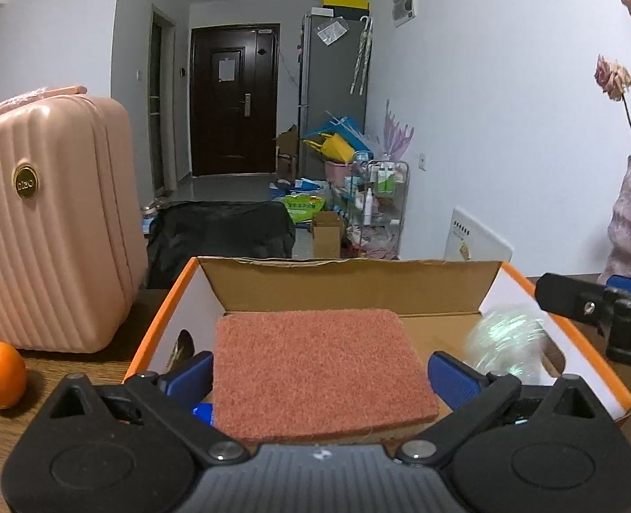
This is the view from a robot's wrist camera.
- Distance from camera: which is greater, the pink ribbed suitcase at (46, 225) or the surface at (376, 330)?
A. the surface at (376, 330)
B. the pink ribbed suitcase at (46, 225)
- B. the pink ribbed suitcase at (46, 225)
- What is the depth value of the open cardboard box at (352, 283)?
A. 0.18 meters
B. 0.10 meters
C. 0.32 meters
D. 0.57 meters
- C. 0.32 meters
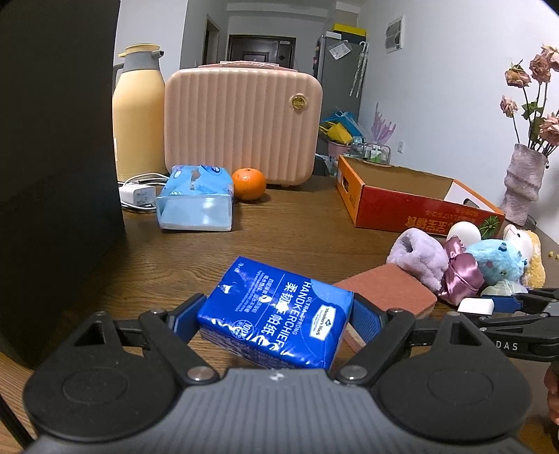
- Distance from camera: which is greater, the wooden table at (287, 238) or the pink case at (244, 122)?
A. the pink case
B. the wooden table
- A. the pink case
- What is the depth value of the yellow flask at (138, 115)?
A. 0.15 meters
B. 0.43 meters
C. 0.74 meters
D. 0.25 meters
- B. 0.43 meters
